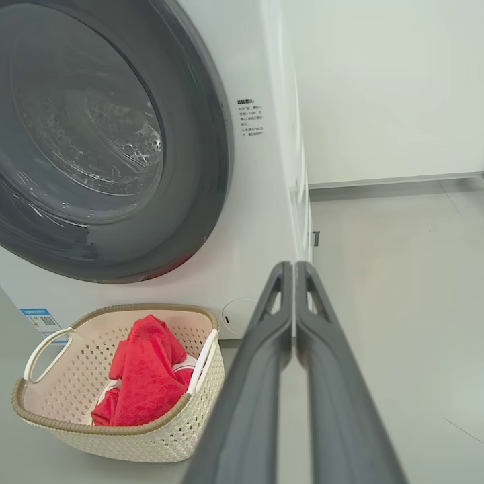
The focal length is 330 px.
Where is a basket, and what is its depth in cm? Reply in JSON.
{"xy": [55, 397], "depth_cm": 50.2}
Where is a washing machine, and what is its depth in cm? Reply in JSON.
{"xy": [97, 115], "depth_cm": 45.7}
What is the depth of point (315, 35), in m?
0.83
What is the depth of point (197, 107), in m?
0.37
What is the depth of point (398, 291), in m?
0.71
